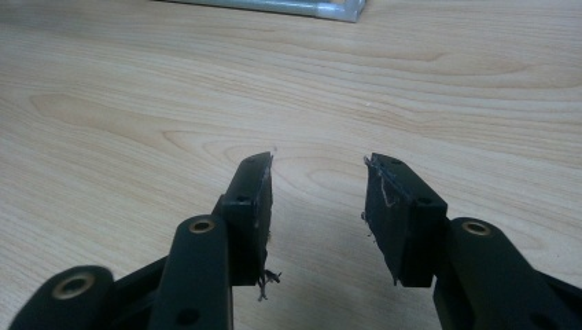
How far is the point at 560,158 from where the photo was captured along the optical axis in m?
0.148

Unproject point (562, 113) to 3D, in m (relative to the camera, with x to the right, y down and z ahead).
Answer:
(0.152, -0.029, 0.166)

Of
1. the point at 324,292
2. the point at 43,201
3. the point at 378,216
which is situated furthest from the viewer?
the point at 43,201

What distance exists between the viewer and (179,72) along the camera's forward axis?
22.5 cm

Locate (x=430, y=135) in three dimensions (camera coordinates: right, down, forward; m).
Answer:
(0.077, -0.016, 0.165)

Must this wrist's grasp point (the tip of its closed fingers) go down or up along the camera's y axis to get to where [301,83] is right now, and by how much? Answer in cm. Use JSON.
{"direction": "up", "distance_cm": 6.2}

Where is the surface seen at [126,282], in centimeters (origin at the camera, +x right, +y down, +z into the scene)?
(-3.4, 2.5, 6.2)

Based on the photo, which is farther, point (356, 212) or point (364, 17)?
point (364, 17)

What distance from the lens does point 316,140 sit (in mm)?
170

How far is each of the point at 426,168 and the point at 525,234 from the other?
49mm

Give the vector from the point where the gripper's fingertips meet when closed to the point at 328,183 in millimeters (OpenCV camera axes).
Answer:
(11, 3, 40)

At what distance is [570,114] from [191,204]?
0.693ft

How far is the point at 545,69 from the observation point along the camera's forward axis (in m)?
0.188

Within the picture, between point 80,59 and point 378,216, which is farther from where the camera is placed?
point 80,59

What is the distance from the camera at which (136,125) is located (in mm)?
193

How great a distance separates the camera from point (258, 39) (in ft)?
0.798

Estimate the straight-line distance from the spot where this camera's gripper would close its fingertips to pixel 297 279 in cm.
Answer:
4.4

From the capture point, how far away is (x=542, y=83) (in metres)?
0.181

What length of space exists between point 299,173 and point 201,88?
10.4 cm

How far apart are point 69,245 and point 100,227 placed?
0.62 inches

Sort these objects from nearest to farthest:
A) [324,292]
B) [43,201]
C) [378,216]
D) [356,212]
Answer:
[378,216]
[324,292]
[356,212]
[43,201]

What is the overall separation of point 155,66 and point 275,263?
0.187 meters

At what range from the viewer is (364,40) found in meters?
0.227

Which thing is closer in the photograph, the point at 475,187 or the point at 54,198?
the point at 475,187

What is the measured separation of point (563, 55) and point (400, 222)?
209mm

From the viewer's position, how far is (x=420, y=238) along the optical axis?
0.246 feet

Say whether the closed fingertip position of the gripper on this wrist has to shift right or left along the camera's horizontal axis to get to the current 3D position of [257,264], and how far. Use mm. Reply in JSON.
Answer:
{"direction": "left", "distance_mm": 17}
